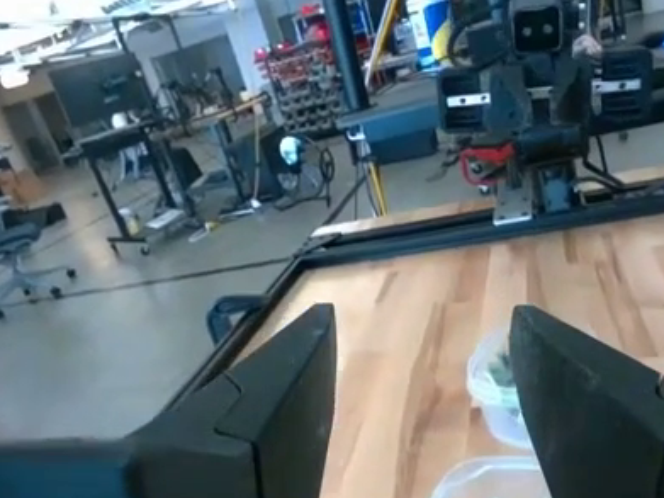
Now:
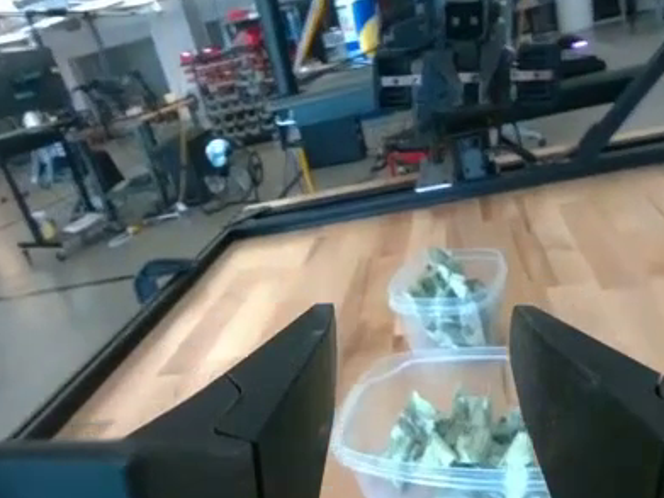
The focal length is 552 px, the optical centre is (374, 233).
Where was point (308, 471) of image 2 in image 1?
on the gripper
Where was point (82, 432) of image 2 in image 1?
out of view
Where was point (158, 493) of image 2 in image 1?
on the gripper
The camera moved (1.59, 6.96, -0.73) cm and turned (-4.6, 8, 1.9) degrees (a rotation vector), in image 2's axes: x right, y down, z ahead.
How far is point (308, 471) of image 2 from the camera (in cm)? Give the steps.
Match in image 1: it moves with the camera, so can't triangulate
Depth by eye: about 8.2 cm
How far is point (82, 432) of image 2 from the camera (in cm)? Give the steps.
Match in image 1: out of view, so can't triangulate
Depth by eye: about 36.2 cm
